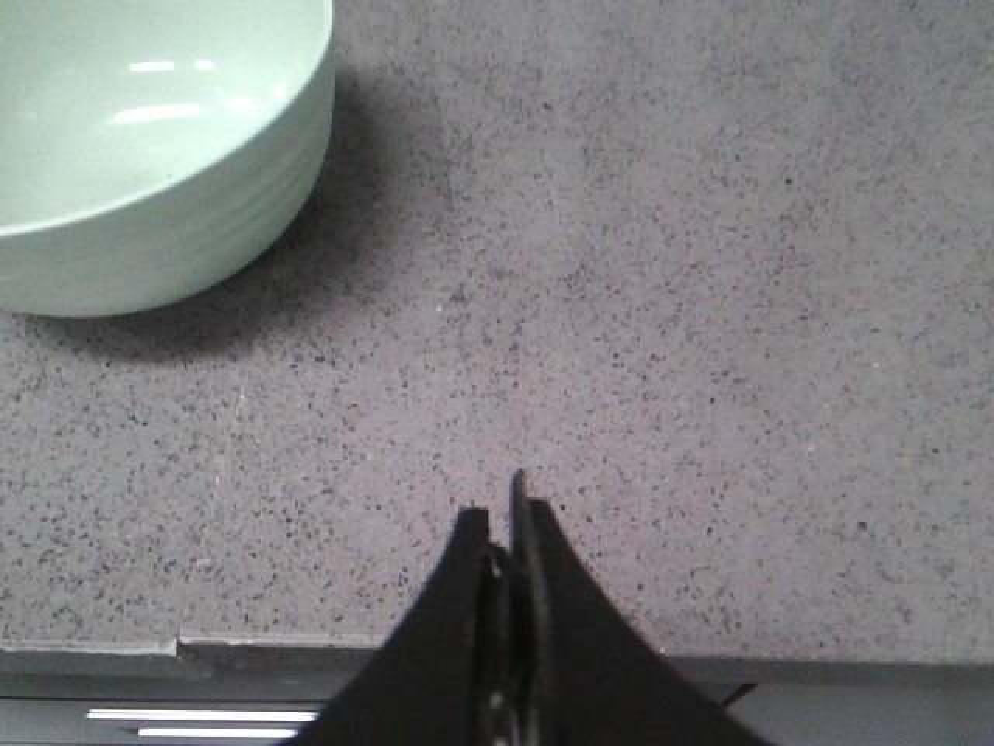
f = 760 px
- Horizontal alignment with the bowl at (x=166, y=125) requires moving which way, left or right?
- left
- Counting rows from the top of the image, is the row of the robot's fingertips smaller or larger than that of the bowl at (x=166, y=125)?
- larger
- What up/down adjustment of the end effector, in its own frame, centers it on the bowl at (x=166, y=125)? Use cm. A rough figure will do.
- 4 centimetres up
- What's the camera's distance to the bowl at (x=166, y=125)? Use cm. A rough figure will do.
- 37 centimetres
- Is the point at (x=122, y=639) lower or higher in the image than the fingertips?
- lower
